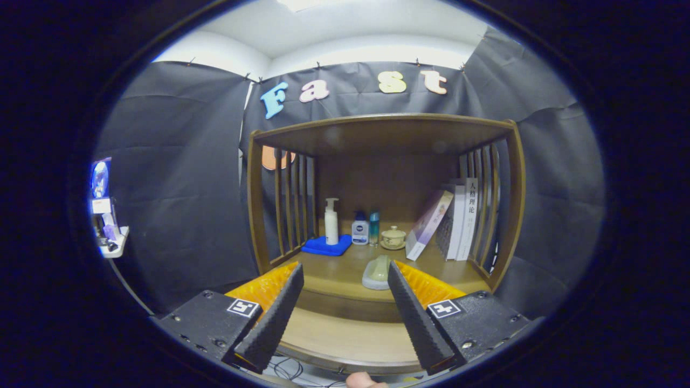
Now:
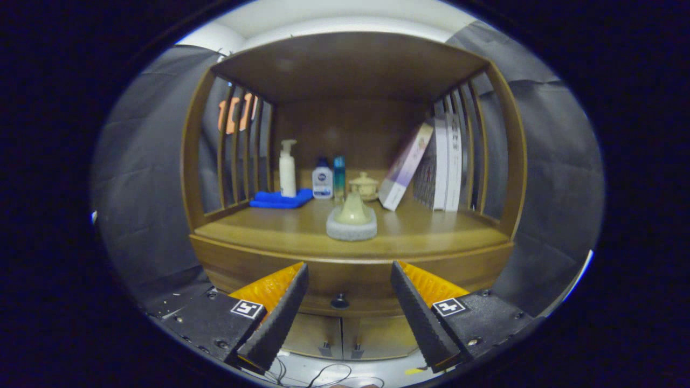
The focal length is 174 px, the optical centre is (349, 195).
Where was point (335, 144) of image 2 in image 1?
[371, 195]
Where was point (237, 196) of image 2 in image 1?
[292, 244]
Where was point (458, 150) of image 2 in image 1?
[473, 212]
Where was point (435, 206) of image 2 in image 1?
[448, 257]
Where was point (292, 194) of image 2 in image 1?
[335, 242]
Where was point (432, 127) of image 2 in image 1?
[452, 194]
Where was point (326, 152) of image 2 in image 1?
[363, 204]
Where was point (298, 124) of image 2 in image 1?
[338, 177]
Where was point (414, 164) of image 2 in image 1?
[434, 226]
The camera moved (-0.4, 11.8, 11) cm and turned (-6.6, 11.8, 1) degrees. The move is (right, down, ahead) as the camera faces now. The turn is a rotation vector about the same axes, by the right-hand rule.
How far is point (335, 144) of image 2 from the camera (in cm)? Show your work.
Match in image 1: (371, 195)
Lens distortion: too large to triangulate
Estimated depth ~ 51.7 cm
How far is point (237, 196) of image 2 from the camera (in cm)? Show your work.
Match in image 1: (292, 244)
Lens distortion: too large to triangulate
Estimated depth ~ 36.2 cm
